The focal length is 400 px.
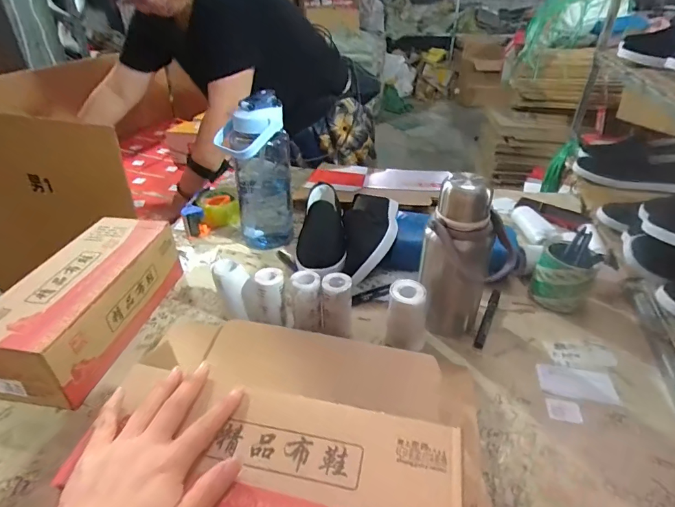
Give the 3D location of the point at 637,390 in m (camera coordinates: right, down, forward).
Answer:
(0.410, 0.188, 0.552)

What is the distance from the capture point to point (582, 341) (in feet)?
2.05

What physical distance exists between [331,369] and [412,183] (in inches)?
37.42

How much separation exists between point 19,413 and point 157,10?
36.17 inches

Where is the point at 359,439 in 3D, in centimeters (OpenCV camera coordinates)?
(1.7, 14.7, 31.7)

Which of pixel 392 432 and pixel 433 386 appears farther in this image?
pixel 433 386

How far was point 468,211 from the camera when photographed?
53.7cm

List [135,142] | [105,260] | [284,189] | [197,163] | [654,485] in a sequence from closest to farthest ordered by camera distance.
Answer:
[654,485] → [105,260] → [284,189] → [197,163] → [135,142]

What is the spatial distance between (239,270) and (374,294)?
0.24 meters

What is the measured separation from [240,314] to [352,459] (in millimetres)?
369

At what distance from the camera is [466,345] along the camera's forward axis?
1.995ft

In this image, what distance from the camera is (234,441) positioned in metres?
0.32

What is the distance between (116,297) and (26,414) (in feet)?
0.58

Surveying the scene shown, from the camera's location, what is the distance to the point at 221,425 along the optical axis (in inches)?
12.73

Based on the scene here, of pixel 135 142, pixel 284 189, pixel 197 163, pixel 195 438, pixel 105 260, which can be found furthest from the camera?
pixel 135 142

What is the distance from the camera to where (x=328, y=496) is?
0.29 meters

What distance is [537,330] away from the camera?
2.095ft

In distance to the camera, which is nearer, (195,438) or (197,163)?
(195,438)

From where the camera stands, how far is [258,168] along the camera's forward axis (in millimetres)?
800

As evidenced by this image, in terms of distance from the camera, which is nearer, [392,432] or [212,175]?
[392,432]

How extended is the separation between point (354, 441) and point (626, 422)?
0.41 m

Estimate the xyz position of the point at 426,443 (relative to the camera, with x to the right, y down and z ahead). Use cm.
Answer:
(7.0, 14.8, 31.5)

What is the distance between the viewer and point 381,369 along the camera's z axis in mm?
469
